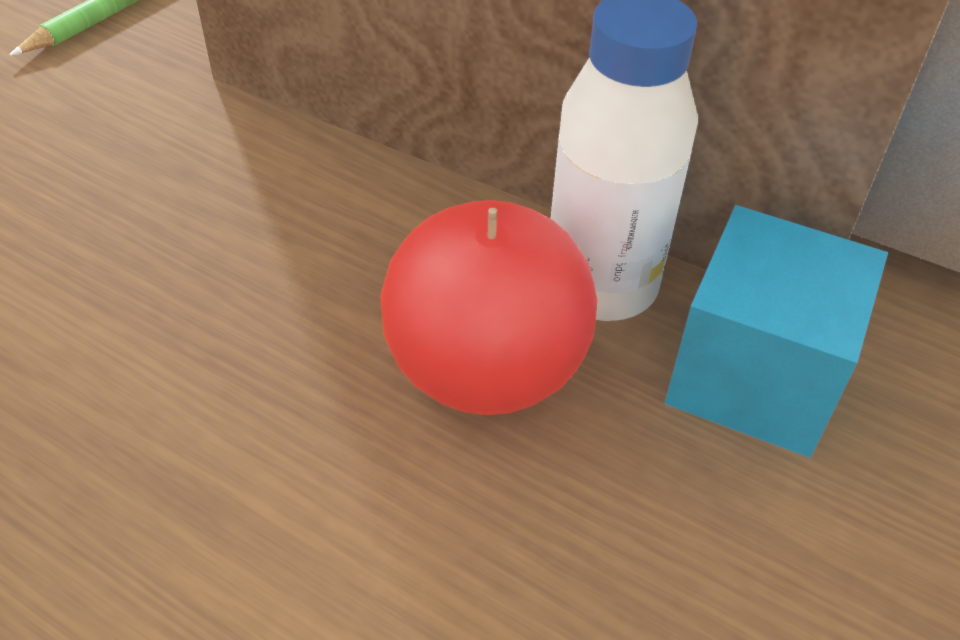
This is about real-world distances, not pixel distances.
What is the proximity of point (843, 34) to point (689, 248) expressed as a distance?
0.106 metres

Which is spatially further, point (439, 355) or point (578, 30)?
point (578, 30)

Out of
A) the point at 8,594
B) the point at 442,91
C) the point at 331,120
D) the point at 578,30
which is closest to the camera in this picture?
the point at 8,594

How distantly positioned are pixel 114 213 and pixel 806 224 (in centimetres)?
25.9

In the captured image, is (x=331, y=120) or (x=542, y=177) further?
(x=331, y=120)

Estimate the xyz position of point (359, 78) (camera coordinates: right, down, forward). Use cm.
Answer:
(-4.8, -9.7, 40.3)

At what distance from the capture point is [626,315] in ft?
1.183

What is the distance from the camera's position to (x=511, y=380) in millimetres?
296

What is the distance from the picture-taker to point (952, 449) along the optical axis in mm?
328

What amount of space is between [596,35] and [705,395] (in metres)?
0.119

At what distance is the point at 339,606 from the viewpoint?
0.288 meters

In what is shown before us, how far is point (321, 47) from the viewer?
402 millimetres

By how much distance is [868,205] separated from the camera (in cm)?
35.7

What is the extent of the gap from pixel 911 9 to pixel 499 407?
0.532 ft

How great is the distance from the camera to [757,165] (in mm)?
336

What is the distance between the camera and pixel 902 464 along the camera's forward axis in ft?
1.062

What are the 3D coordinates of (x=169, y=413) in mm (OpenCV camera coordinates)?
(-102, 31, 331)
